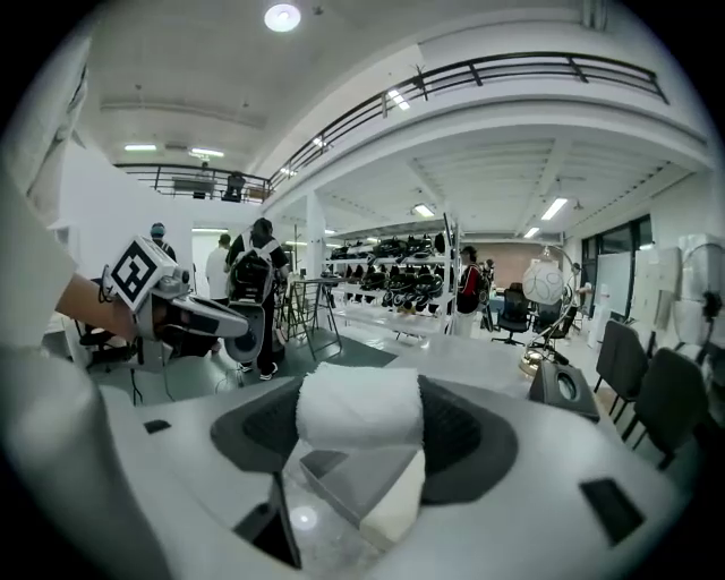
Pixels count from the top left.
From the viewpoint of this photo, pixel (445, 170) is 6.9 feet away.
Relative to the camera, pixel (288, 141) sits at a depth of 12.4 feet.
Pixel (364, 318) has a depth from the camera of 7.6 feet.
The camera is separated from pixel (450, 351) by 2.0 feet.
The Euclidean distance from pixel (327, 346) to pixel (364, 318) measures 2.0 feet.
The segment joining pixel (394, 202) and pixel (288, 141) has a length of 12.4 feet.
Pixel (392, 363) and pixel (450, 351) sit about 0.8 feet from each other.
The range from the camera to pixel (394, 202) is 11.2 feet.
